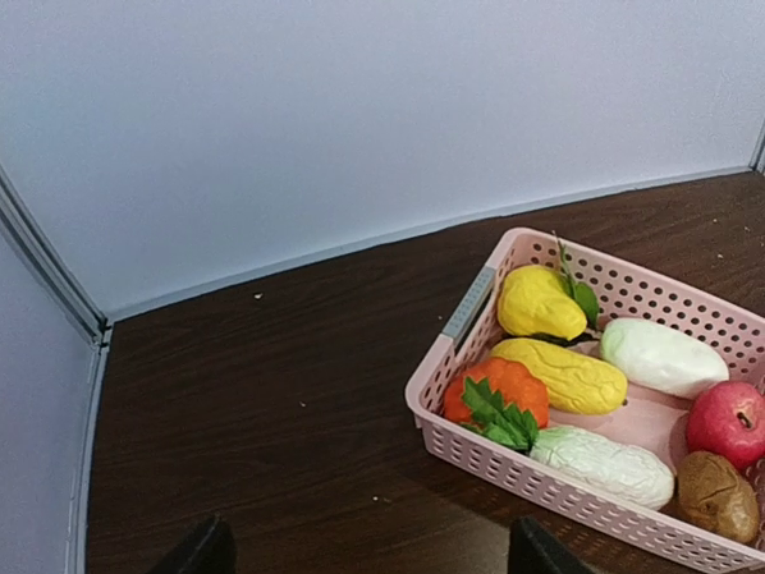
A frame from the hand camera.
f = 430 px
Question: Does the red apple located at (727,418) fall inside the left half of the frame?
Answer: No

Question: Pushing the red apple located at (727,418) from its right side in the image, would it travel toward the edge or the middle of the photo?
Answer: The middle

